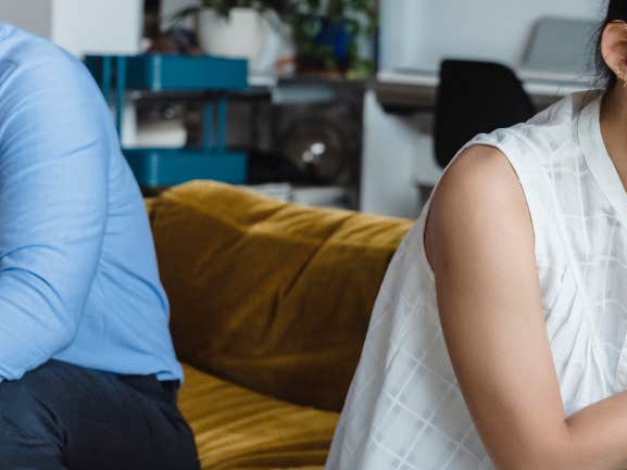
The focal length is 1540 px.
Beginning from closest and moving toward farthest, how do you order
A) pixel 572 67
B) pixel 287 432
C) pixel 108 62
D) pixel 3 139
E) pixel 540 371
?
pixel 540 371
pixel 3 139
pixel 287 432
pixel 108 62
pixel 572 67

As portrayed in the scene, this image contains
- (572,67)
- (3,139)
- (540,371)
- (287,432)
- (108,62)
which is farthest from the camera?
(572,67)

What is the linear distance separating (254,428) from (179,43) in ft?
10.0

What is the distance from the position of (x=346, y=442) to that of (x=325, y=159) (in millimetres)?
3957

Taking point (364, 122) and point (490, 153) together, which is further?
point (364, 122)

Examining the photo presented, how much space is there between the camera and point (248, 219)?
8.09ft

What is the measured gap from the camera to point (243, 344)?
2.39 m

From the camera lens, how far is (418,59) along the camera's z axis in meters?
5.72

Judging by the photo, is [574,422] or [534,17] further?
[534,17]

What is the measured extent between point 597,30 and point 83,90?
68 centimetres

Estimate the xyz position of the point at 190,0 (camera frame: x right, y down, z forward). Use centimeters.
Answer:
(-45, -86, 562)

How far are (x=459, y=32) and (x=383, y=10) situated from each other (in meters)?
0.29

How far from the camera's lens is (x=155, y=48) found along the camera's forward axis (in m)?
4.90

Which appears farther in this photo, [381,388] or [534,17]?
[534,17]

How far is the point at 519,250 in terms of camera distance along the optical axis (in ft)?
4.40

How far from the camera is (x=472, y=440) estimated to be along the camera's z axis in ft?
4.69

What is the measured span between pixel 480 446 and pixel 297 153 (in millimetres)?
4037

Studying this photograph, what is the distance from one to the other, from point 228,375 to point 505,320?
1142 millimetres

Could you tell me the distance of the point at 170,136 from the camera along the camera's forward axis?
4.59m

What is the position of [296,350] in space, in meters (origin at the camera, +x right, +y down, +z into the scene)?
(-0.03, 0.17, 2.31)

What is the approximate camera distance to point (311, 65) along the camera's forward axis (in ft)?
17.8

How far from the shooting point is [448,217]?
136cm

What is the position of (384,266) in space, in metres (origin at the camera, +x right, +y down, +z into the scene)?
(0.10, 0.05, 2.24)
